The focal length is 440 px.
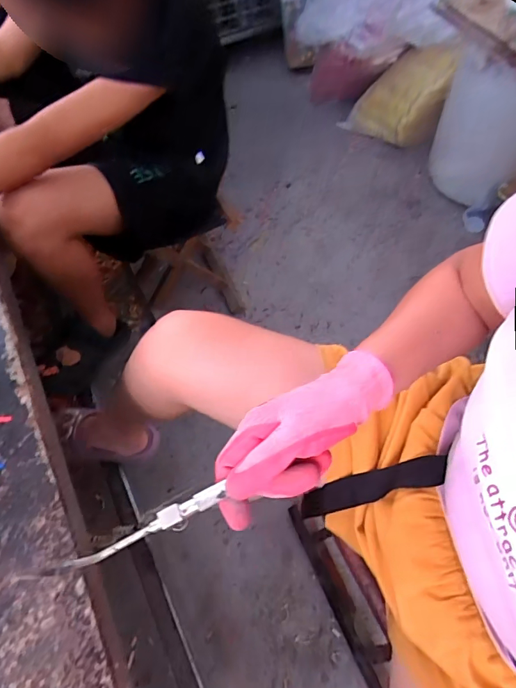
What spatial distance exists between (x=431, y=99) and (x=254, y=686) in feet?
4.91

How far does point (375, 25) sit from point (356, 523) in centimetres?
137.7

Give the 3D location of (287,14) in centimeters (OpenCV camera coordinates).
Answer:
(9.5, -107.4, 144.7)

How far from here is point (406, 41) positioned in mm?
1269

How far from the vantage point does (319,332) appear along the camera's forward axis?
113.3 cm

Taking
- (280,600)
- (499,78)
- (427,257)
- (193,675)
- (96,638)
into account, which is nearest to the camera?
(96,638)

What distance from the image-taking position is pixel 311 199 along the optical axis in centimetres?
136.2

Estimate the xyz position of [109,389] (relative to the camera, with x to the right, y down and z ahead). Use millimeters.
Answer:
(-358, 109, 1067)

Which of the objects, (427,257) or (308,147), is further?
(308,147)

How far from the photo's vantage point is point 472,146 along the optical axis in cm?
117.0

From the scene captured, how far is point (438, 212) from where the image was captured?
4.259 ft

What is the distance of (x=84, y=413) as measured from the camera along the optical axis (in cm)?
82.5

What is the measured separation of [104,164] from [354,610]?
35.90 inches

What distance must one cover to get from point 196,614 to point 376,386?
2.365ft

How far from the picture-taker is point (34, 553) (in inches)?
15.75

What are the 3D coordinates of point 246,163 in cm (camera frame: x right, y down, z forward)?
(-3.6, -55.5, 136.2)

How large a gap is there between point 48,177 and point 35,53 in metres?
0.31

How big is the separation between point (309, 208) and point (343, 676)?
1146mm

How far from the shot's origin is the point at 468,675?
356 mm

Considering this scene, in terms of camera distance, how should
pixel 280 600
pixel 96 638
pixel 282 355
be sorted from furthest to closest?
1. pixel 280 600
2. pixel 282 355
3. pixel 96 638

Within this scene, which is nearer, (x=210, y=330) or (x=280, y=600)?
(x=210, y=330)

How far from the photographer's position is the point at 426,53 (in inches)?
48.60

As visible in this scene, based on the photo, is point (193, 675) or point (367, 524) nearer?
point (367, 524)
